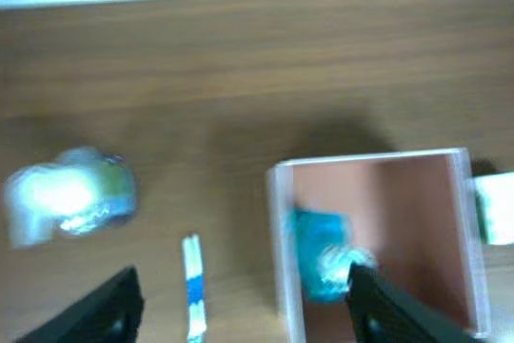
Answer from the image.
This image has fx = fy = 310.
Q1. In the approach direction, what's the distance between the fingertips and the box @ (401,193)?
A1. 28.5 cm

Q2. Which direction and how far sideways to align the fingertips with the box @ (401,193)?
A2. right by 20.3 cm

